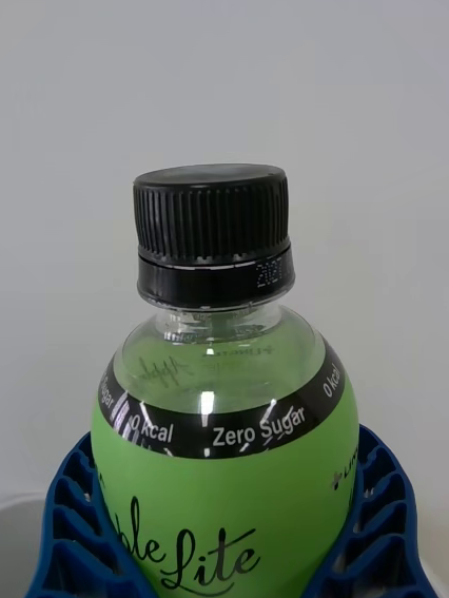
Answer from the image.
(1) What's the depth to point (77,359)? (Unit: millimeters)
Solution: Roughly 291 mm.
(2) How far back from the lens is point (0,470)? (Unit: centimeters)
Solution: Roughly 36.0 cm.
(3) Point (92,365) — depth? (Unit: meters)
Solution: Roughly 0.292 m.
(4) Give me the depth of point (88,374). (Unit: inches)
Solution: Roughly 11.7 in.
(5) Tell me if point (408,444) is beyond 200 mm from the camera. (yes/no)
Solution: Yes.
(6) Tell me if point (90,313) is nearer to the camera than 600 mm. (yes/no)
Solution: Yes.
